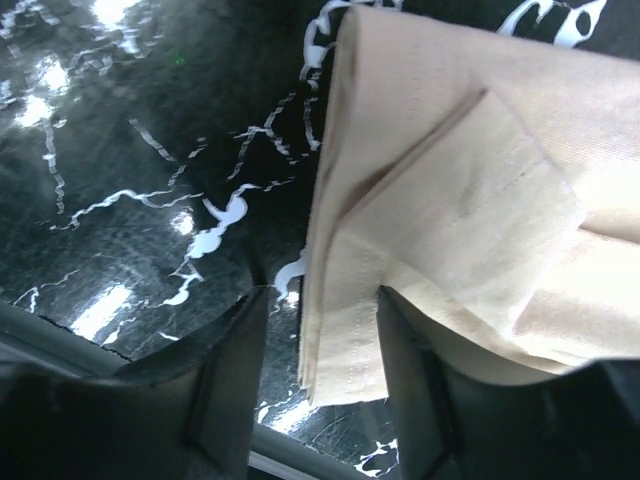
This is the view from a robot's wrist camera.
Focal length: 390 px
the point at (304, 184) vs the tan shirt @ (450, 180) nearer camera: tan shirt @ (450, 180)
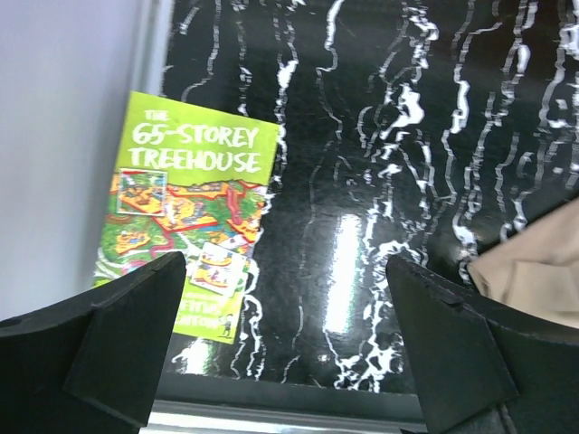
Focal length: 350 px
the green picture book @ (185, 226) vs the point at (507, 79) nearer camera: green picture book @ (185, 226)
